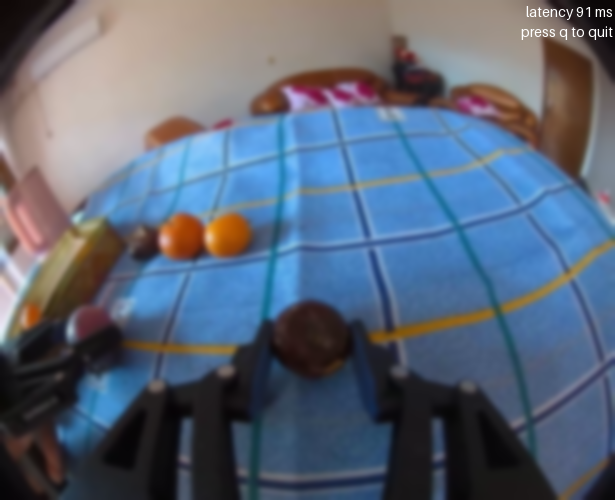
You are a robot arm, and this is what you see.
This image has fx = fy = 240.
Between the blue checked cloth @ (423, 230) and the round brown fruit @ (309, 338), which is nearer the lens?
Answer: The round brown fruit
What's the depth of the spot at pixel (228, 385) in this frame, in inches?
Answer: 2.6 in
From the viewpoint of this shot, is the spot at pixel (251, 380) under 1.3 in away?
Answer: No
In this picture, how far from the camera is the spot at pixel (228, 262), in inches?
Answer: 7.4 in
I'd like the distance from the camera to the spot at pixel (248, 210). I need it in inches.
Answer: 9.1 in
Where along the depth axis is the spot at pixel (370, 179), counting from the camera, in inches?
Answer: 8.8 in
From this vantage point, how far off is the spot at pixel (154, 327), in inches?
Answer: 6.0 in
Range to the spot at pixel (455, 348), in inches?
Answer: 4.4 in
